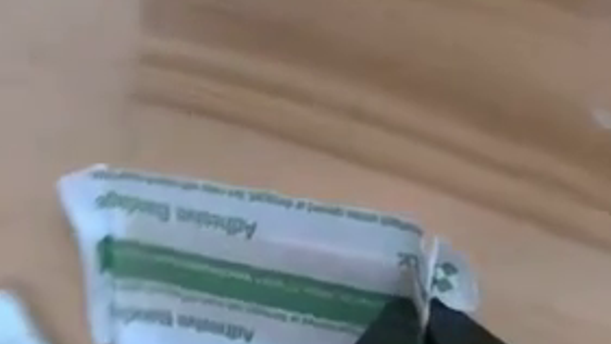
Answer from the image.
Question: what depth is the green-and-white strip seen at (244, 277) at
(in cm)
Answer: 12.7 centimeters

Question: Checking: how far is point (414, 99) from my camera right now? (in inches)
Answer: 4.5 inches

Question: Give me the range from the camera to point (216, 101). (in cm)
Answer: 11.8 centimeters

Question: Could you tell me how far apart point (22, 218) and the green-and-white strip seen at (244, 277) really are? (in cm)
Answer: 4.1 centimeters

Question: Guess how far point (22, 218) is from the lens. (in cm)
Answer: 12.9 centimeters

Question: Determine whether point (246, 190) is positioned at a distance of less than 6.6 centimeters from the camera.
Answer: Nope

